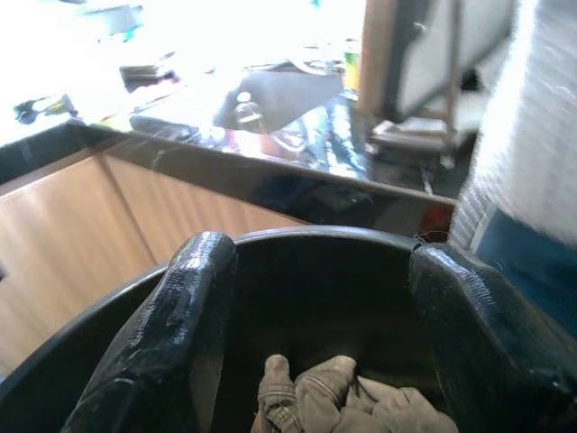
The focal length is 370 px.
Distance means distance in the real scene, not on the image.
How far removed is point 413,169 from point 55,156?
98.7 cm

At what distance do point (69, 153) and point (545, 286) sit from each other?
1143 millimetres

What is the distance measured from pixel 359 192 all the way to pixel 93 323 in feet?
1.081

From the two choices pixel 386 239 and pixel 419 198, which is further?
pixel 419 198

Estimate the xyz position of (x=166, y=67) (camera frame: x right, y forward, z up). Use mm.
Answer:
(-422, 1229, 503)

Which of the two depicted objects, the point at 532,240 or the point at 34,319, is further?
the point at 34,319

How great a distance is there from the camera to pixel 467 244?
32.8cm

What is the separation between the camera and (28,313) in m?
1.076

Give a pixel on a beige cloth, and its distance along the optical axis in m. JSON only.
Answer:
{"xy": [343, 397], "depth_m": 0.302}

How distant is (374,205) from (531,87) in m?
0.279

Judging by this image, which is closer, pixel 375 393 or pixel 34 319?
pixel 375 393

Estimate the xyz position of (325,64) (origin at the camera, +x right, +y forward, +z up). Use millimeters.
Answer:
(95, 1017, 422)

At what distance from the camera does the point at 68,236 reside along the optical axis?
1.089 m

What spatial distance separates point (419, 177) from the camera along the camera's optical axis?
1.434 feet

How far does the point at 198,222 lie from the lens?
0.893 m

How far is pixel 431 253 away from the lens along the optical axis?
0.301 ft

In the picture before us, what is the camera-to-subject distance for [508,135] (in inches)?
8.39

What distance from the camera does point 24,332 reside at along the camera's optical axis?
1084 millimetres
